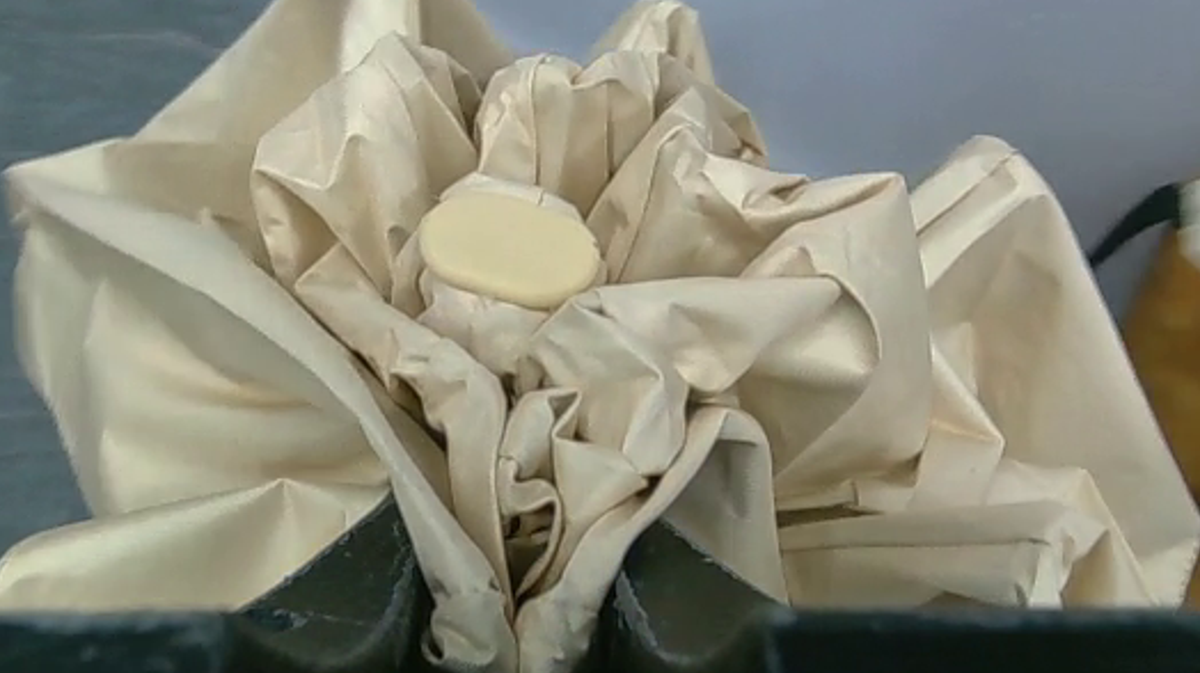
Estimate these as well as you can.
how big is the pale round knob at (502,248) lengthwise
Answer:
Approximately 24 millimetres.
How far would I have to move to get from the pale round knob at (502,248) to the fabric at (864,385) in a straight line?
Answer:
Approximately 50 millimetres.
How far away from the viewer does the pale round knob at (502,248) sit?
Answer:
Approximately 113 millimetres.
